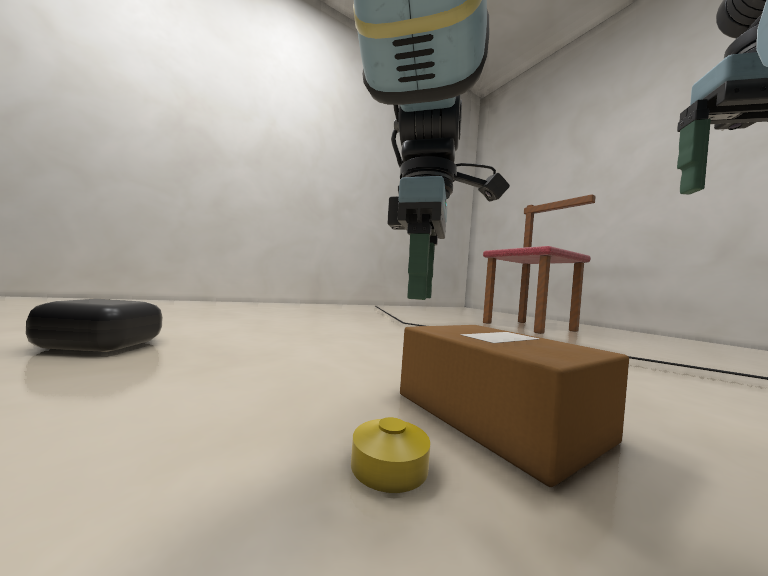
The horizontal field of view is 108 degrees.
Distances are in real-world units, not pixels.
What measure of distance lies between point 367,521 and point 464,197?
349.4 cm

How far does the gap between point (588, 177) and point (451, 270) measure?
4.940 ft

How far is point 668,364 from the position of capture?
99.1cm

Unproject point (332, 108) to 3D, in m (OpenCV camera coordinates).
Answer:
(-0.450, -1.570, 2.467)

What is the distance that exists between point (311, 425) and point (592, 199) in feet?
6.910

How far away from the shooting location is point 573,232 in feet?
8.134

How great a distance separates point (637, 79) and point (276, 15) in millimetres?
2822

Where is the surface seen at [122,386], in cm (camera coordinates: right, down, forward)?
(-48.1, 18.1, 51.9)

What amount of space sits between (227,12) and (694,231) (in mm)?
3557

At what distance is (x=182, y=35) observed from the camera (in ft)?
6.243

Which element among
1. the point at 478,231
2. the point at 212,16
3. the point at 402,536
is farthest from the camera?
the point at 478,231

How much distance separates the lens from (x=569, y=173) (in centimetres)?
253.3

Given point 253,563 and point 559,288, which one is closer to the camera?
point 253,563

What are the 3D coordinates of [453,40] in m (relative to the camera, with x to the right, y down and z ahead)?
(0.054, -0.191, 0.217)

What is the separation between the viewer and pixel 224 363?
2.268 ft

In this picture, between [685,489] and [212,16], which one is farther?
[212,16]

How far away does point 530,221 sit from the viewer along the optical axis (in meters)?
2.119

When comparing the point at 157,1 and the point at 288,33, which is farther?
the point at 288,33

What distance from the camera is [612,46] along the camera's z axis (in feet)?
7.557

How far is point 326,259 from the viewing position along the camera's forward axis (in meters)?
2.510

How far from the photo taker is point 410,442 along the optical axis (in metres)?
0.331

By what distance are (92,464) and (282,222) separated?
2175mm

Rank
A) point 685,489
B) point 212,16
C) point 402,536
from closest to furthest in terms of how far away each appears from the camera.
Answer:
point 402,536
point 685,489
point 212,16
